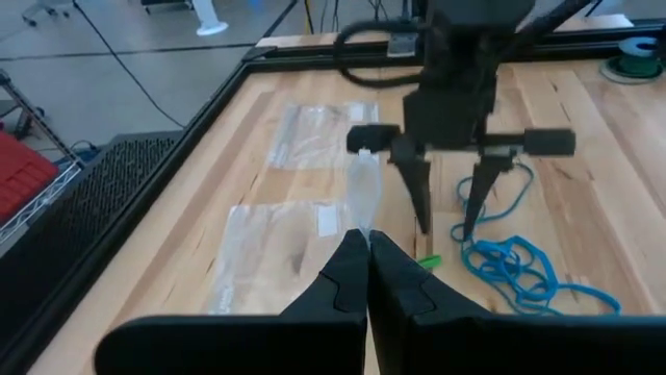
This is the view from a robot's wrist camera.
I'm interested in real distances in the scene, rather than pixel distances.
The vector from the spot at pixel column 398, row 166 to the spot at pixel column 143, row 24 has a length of 14 ft.
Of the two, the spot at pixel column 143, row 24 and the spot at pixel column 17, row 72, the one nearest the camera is the spot at pixel column 17, row 72.
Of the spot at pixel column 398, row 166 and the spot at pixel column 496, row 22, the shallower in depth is the spot at pixel column 496, row 22.
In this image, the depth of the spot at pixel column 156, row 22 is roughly 12 ft.
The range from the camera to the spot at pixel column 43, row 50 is 11 ft.
